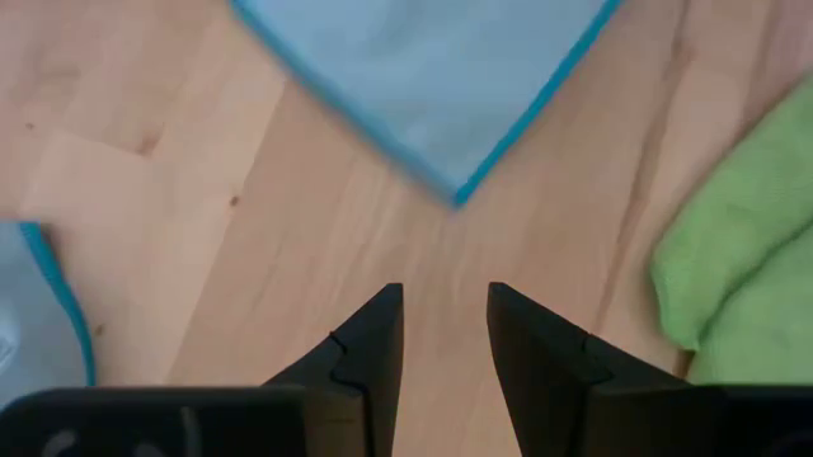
**With a tolerance of 3 centimeters, is the gripper pointed at the light blue microfiber towel at <441, 71>? True or false?**
False

**Moving forward 9 centimeters along where it's aimed, does the hand stay short of the light blue microfiber towel at <441, 71>? True or false?**
True

**Camera view: the green towel at <732, 262> left or right of the gripper? Answer in a sentence.**
It's right for the green towel at <732, 262>.

